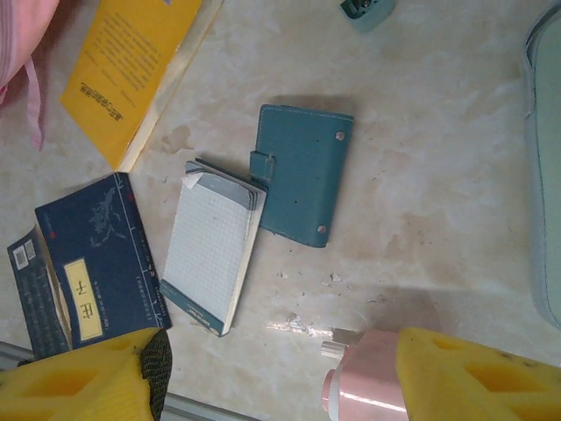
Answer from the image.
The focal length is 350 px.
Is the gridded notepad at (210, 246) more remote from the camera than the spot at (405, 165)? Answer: Yep.
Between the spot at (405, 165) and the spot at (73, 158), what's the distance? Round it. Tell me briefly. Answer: About 41cm apart.
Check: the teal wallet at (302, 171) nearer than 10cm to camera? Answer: Nope.
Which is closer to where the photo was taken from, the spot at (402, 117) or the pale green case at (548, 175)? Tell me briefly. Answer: The pale green case at (548, 175) is in front.
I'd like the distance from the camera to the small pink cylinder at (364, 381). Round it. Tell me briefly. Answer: The camera is 20cm from the small pink cylinder at (364, 381).
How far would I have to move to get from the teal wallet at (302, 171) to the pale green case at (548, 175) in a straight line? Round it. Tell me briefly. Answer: I'd say 16cm.
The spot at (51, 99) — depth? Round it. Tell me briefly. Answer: 45cm or so.
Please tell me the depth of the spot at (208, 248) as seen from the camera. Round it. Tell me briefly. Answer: About 33cm.
